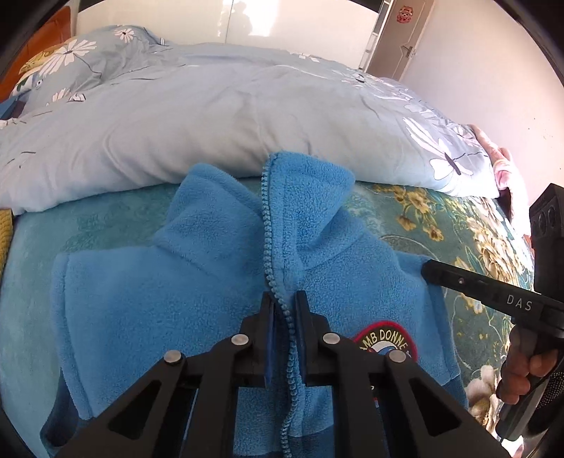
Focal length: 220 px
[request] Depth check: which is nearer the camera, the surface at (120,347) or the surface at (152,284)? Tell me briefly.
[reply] Closer: the surface at (120,347)
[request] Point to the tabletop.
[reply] I don't see the tabletop anywhere in the frame.
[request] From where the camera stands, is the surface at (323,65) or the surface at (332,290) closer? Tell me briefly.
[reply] The surface at (332,290), it seems.
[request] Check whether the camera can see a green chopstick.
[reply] No.
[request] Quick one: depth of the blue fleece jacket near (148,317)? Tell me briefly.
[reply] About 0.098 meters.
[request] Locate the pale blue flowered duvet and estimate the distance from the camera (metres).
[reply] (211,116), 0.208 meters
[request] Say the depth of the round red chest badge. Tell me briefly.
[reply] Somewhere near 0.124 meters.
